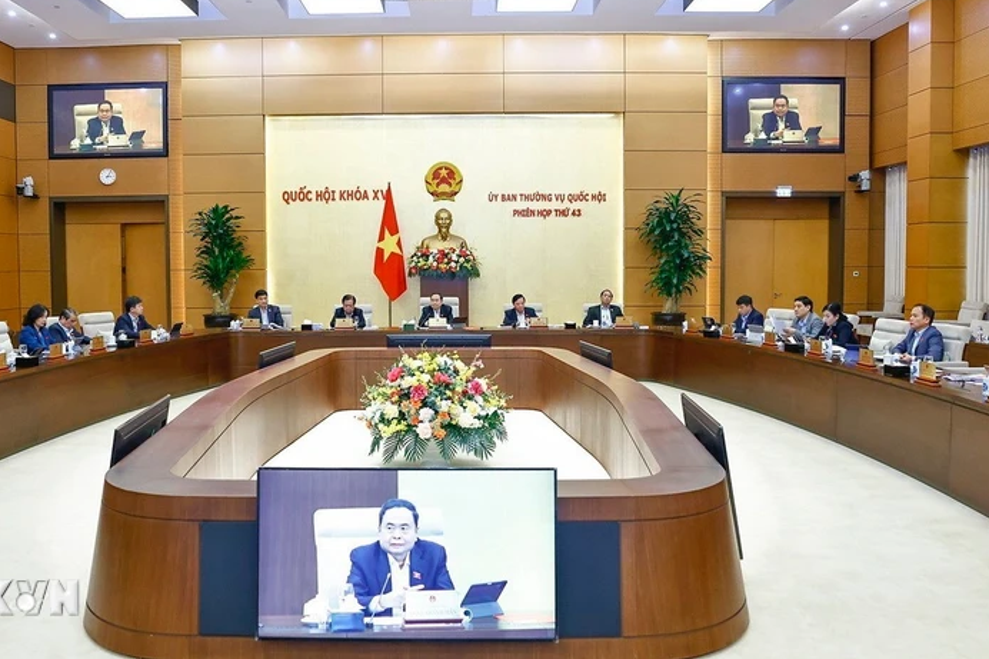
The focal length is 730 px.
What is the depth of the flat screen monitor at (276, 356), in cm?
564.3
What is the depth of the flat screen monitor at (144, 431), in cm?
293.0
